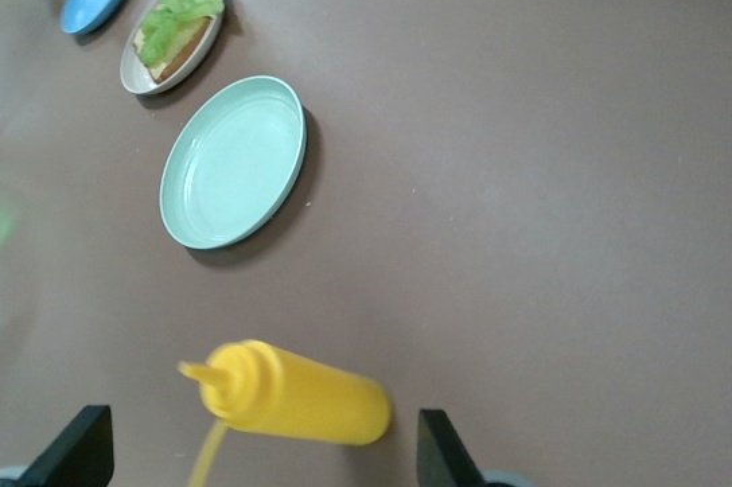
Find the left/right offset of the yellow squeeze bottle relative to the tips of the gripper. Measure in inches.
left: 0.4 inches

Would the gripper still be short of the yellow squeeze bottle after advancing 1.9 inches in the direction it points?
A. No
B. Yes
B

